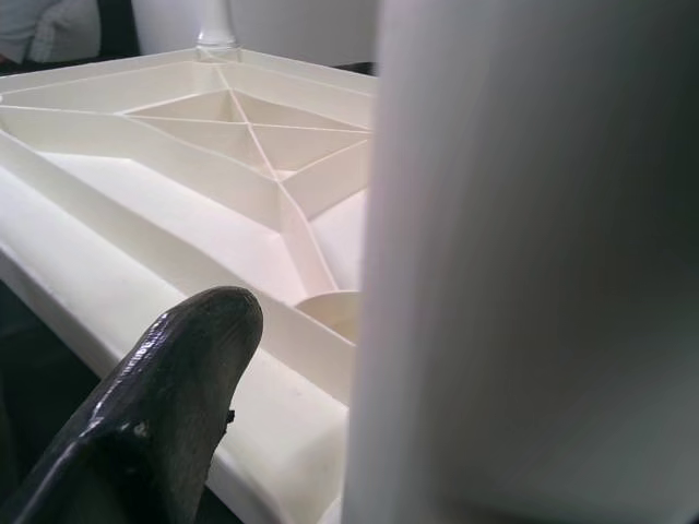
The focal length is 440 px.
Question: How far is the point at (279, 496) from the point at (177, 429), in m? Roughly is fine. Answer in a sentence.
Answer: The 3D distance between the point at (279, 496) and the point at (177, 429) comes to 0.05 metres.

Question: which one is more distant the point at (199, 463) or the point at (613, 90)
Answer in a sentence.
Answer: In terms of distance to the camera, between the point at (199, 463) and the point at (613, 90) the larger belongs to the point at (199, 463).

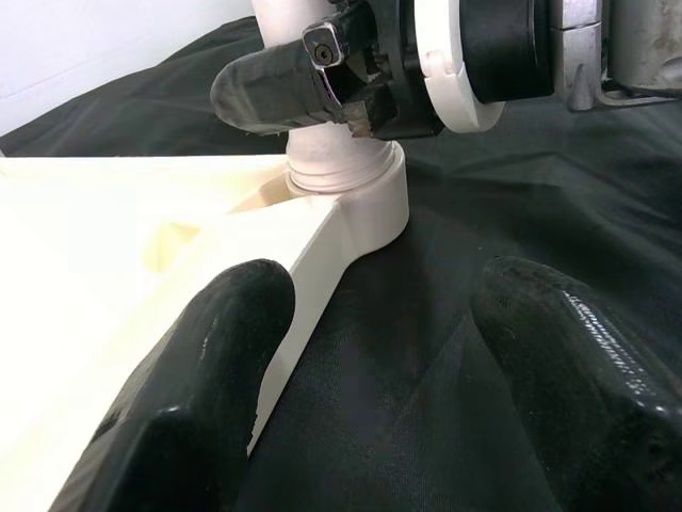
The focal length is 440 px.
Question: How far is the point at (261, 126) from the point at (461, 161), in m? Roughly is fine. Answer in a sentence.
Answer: The 3D distance between the point at (261, 126) and the point at (461, 161) comes to 0.14 metres.

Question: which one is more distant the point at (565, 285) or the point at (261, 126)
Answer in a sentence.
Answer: In terms of distance to the camera, between the point at (565, 285) and the point at (261, 126) the larger belongs to the point at (261, 126).

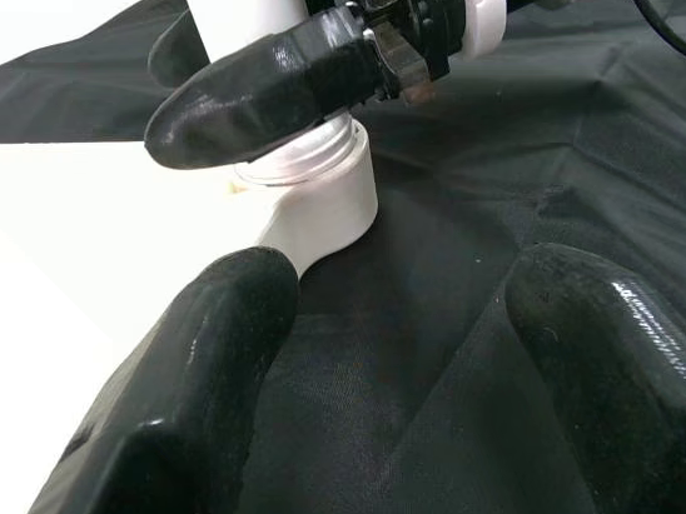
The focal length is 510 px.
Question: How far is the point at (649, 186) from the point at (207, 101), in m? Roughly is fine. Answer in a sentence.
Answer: The 3D distance between the point at (649, 186) and the point at (207, 101) comes to 0.18 metres.

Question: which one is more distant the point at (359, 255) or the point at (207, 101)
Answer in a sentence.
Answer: In terms of distance to the camera, between the point at (359, 255) and the point at (207, 101) the larger belongs to the point at (359, 255).

